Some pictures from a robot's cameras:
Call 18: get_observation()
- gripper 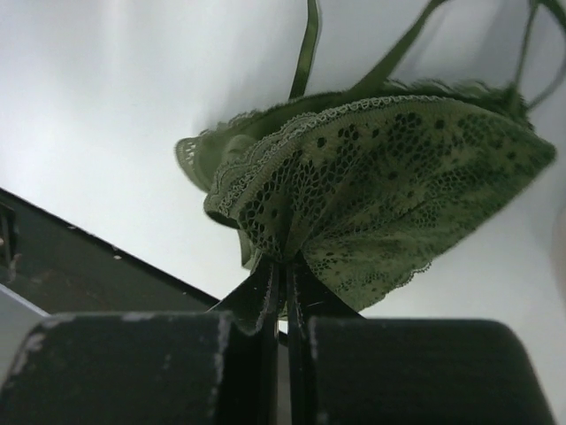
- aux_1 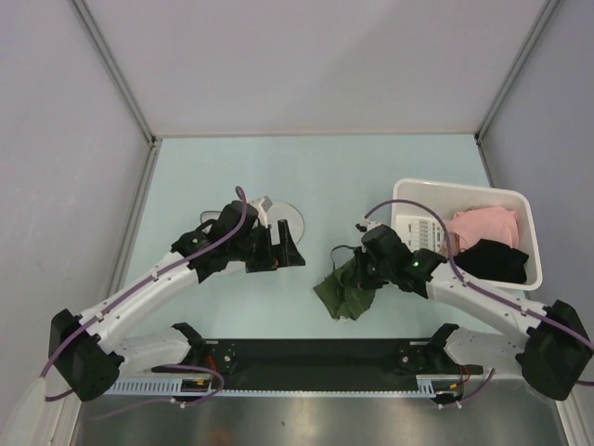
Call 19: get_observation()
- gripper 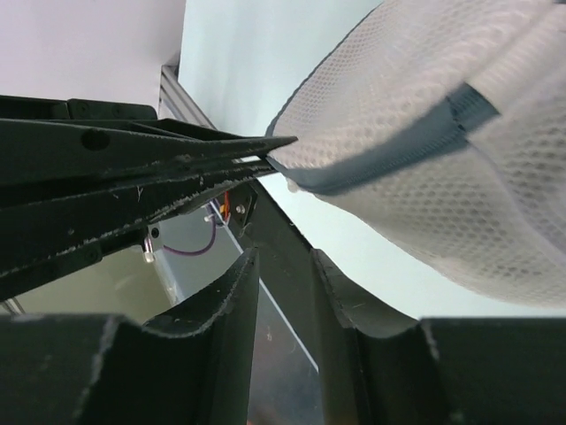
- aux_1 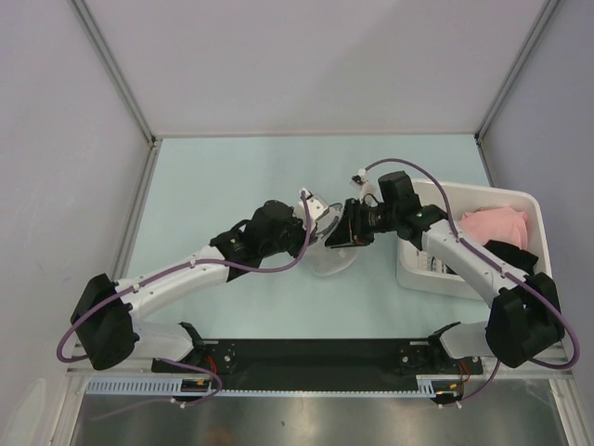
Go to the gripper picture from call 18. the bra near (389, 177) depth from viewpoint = 0.144m
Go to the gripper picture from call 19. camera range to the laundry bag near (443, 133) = 0.104m
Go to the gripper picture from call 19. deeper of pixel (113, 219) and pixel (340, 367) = pixel (113, 219)
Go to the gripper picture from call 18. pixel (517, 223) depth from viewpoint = 0.187m
